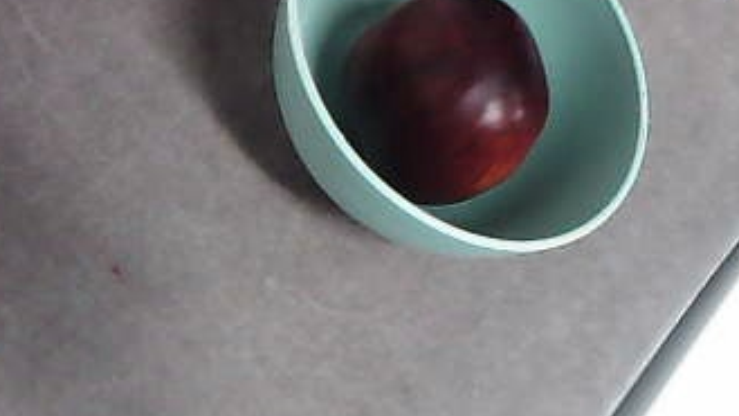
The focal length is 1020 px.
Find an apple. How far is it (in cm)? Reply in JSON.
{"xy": [448, 91], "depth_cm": 28.7}
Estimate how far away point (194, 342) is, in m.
0.297
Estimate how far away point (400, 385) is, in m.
0.323
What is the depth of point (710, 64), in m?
0.424
